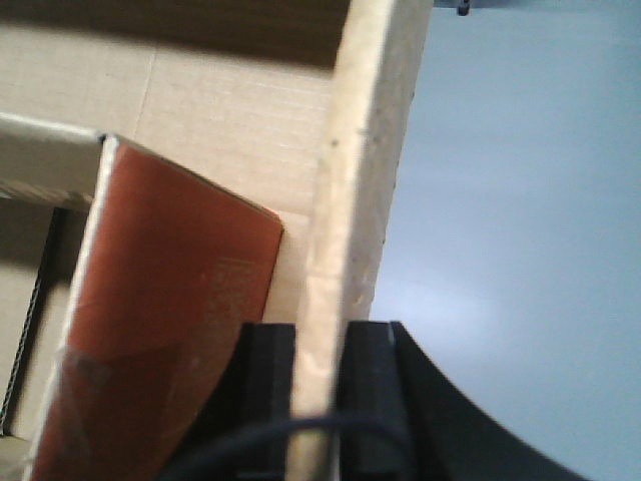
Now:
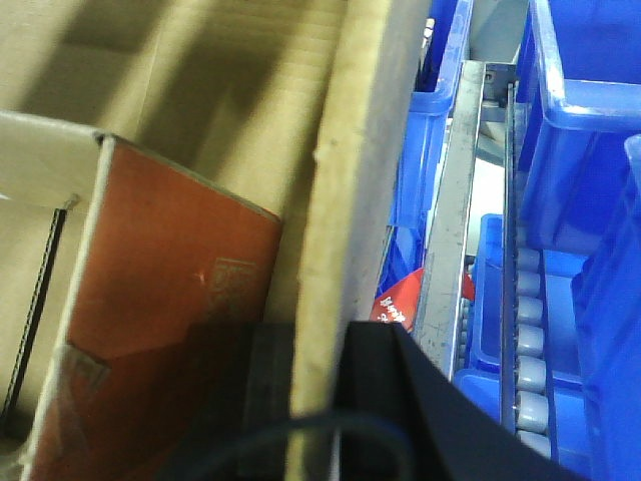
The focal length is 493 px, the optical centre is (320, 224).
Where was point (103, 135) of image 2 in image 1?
[105, 135]
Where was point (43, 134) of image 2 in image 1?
[45, 135]
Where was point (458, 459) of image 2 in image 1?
on the gripper
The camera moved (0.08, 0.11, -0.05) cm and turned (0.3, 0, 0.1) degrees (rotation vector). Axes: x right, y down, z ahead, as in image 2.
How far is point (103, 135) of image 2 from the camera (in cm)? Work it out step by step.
In image 1: (105, 135)
Lens distortion: small
Without the rotation = (105, 135) rotated by (-0.3, 0, -0.1) degrees = (105, 138)
Disparity in y = 138 - 135 = 3 px, too small to triangulate
Depth by eye ~ 11.6 cm
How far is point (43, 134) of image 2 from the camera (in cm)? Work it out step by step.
In image 1: (45, 135)
Lens distortion: small
Without the rotation = (45, 135) rotated by (-0.3, 0, -0.1) degrees = (45, 138)
Disparity in y = 138 - 134 = 4 px, too small to triangulate
Depth by eye ~ 13.9 cm
